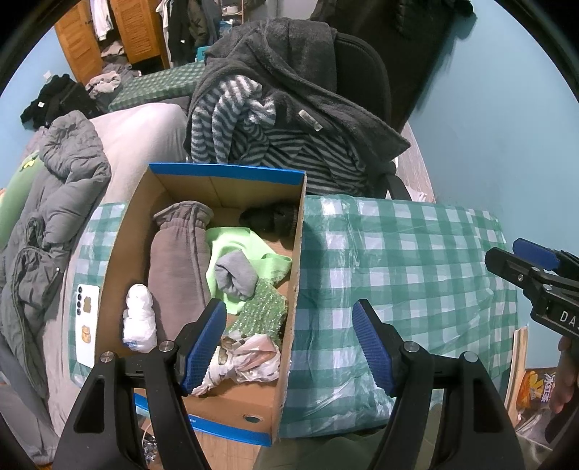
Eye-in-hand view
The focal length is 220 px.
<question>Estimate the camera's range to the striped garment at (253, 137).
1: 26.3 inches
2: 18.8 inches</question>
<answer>2</answer>
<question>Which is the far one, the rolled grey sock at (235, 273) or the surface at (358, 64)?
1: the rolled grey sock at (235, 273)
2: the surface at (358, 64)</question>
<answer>2</answer>
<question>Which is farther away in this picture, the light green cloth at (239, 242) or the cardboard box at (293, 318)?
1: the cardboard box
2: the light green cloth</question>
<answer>2</answer>
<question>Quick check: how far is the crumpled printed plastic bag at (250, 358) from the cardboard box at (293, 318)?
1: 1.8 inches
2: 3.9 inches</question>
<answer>2</answer>
